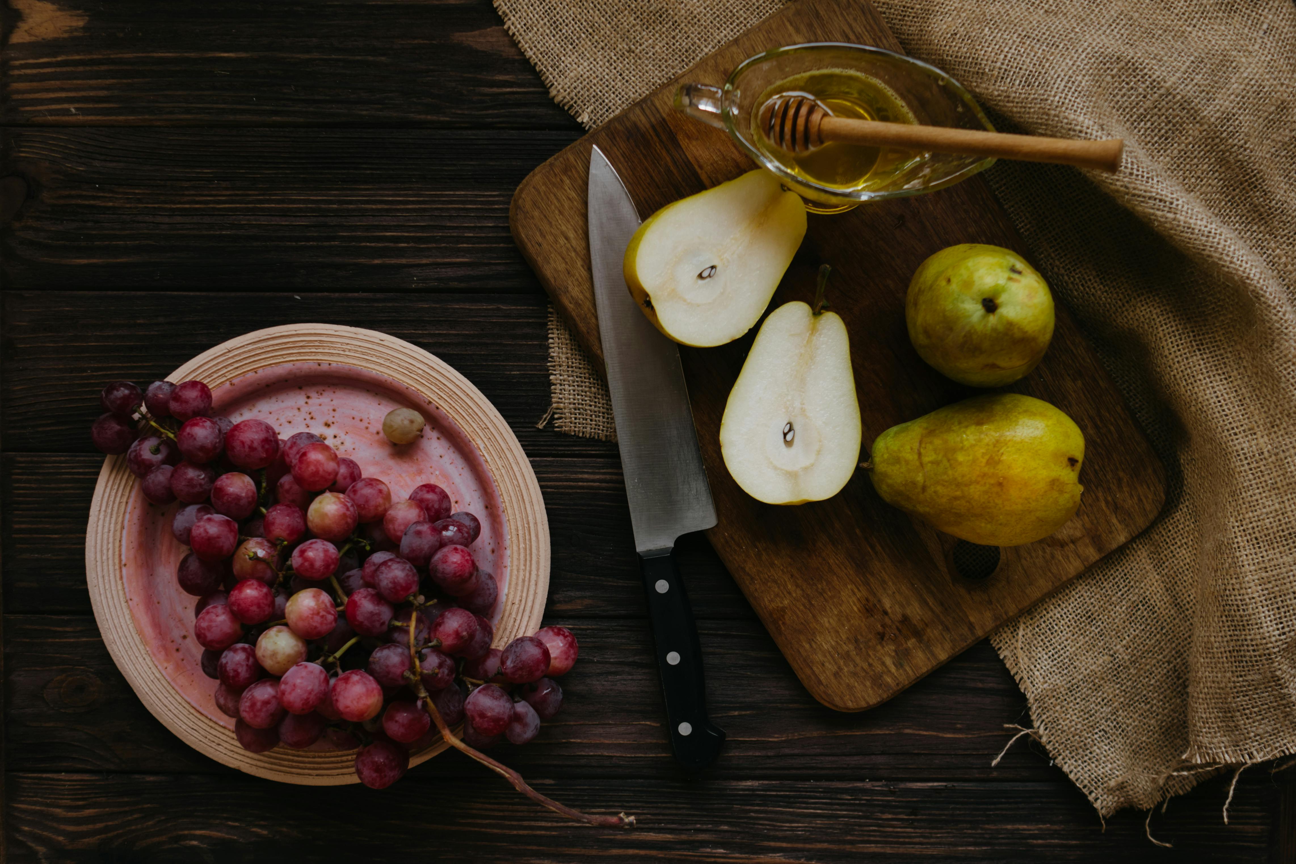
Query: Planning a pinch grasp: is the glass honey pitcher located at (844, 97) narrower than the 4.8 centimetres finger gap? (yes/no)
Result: No
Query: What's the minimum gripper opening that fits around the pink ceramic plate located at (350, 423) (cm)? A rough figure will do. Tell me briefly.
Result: My estimate is 23 centimetres.
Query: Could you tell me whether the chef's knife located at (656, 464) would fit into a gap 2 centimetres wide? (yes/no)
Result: No
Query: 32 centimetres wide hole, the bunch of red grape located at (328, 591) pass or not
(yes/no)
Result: Yes
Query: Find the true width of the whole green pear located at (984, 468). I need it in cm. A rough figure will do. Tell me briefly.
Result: It's about 7 centimetres across.
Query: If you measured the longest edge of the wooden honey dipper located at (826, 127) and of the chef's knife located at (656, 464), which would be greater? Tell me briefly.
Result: The chef's knife is larger.
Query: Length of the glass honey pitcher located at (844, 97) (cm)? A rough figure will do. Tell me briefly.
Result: It's 16 centimetres long.
